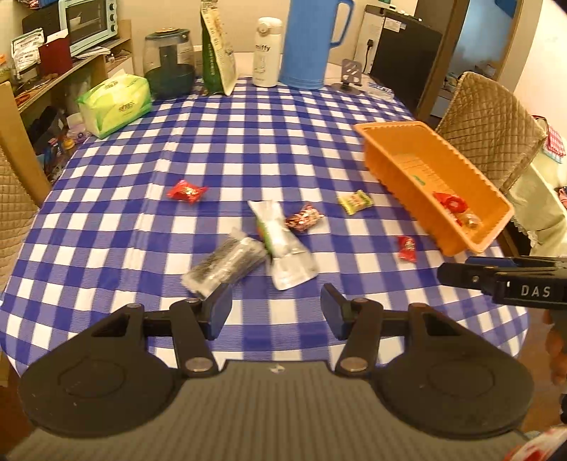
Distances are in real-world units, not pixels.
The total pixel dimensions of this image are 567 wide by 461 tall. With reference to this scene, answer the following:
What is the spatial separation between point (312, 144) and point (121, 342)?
1.471 ft

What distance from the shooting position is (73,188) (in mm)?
332

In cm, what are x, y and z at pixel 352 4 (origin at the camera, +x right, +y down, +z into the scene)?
(18.9, -55.1, 47.1)

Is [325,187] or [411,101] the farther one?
[411,101]

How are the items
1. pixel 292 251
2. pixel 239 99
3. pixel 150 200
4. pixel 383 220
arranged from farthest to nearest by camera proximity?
pixel 239 99 > pixel 383 220 > pixel 150 200 > pixel 292 251

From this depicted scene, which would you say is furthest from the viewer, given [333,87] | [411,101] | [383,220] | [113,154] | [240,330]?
[411,101]

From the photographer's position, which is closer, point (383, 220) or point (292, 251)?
point (292, 251)

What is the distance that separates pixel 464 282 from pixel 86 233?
0.414 metres

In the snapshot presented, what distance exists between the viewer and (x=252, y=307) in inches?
10.17

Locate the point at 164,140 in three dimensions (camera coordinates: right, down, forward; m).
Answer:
(-0.200, -0.149, 0.423)

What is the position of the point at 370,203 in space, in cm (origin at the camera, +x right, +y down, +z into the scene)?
(13.5, -3.1, 36.6)

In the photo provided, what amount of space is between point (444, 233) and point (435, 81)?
113.57 inches

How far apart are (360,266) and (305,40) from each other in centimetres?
57.4

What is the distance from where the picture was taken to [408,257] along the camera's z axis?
31.2 centimetres

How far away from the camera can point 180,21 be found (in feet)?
3.268

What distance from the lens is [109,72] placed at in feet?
3.025

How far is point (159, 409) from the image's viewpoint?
4.2 cm

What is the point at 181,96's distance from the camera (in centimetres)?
54.6

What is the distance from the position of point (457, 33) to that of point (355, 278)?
9.838ft

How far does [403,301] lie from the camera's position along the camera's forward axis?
279mm

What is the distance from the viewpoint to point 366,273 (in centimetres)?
30.0

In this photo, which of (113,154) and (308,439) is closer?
(308,439)

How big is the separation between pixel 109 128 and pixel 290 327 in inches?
18.89
